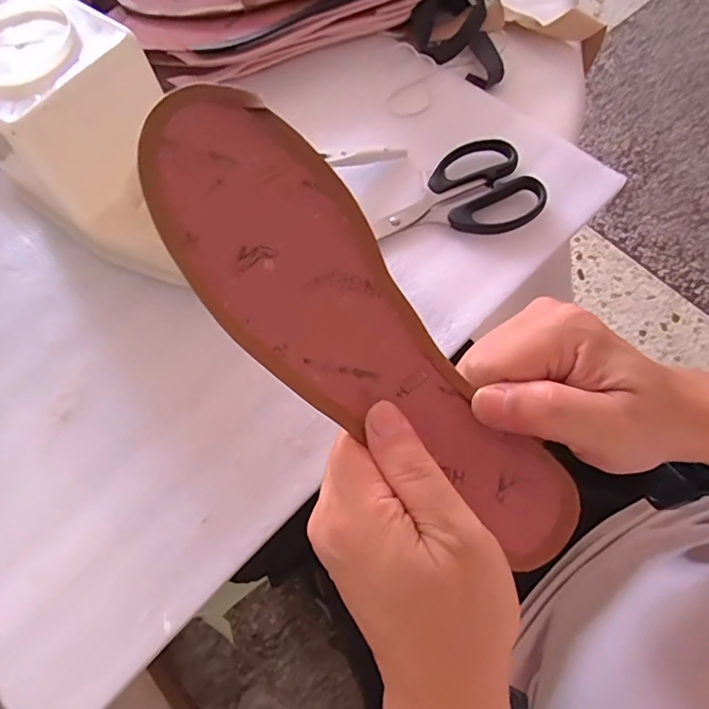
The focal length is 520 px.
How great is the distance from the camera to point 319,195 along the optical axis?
0.224 meters

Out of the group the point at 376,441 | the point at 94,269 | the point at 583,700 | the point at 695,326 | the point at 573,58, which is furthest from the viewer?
the point at 695,326

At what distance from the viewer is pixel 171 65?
0.421 metres

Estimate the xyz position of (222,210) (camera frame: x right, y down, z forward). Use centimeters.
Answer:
(-5.5, -6.0, 21.6)

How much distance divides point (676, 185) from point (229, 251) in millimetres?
1332

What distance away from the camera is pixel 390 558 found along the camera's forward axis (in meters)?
0.193

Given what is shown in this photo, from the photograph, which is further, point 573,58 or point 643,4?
point 643,4

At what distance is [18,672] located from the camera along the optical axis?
0.903 ft

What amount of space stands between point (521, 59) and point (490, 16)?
0.045m

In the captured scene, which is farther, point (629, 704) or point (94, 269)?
point (94, 269)

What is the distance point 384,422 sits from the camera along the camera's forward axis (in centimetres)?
21.9

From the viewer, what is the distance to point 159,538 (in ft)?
0.971

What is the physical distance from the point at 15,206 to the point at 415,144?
1.018 feet

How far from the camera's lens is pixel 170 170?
0.210 m

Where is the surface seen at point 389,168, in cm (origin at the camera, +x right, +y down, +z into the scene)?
(2.7, -14.1, 39.8)

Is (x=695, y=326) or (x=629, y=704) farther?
(x=695, y=326)

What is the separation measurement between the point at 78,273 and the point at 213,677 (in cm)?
78.9

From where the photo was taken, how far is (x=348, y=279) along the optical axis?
0.746 ft

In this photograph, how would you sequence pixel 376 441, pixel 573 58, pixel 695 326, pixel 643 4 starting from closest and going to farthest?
pixel 376 441 < pixel 573 58 < pixel 695 326 < pixel 643 4

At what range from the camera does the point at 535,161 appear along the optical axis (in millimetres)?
393

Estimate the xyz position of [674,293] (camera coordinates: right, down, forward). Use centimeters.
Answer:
(68.1, -13.0, 110.9)

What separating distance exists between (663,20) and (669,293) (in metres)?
0.846

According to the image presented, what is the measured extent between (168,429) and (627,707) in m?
0.302
